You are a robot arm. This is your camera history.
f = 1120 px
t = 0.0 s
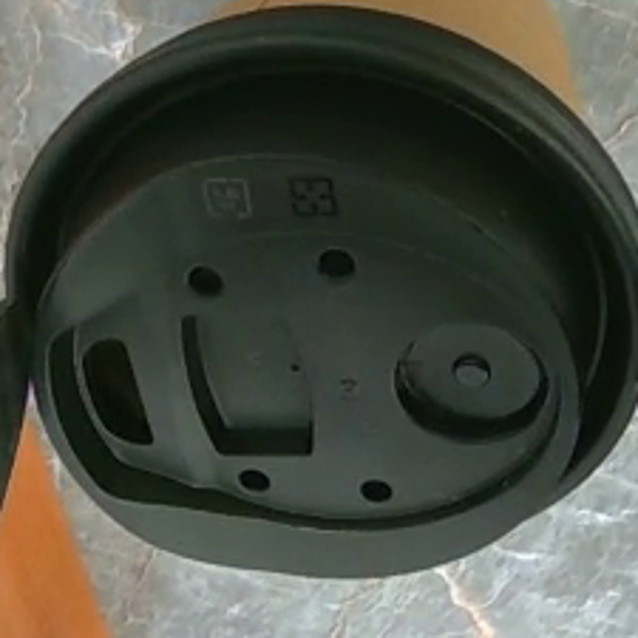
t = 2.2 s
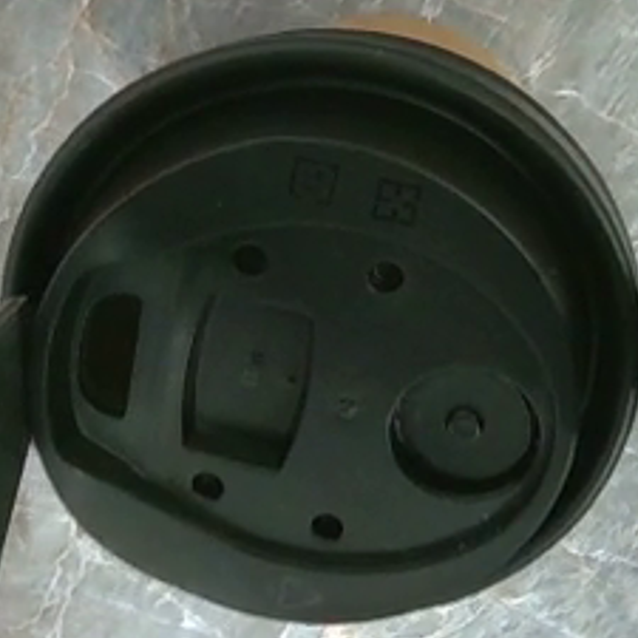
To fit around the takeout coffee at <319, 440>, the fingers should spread 3.1 inches.
